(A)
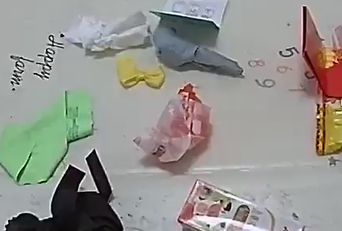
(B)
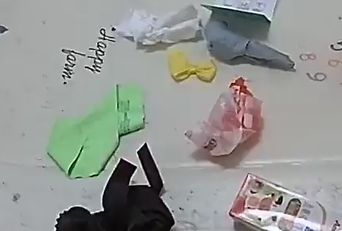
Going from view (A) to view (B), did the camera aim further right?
No.
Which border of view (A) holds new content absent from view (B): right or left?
Right.
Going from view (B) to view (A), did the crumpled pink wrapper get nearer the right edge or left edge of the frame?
Left edge.
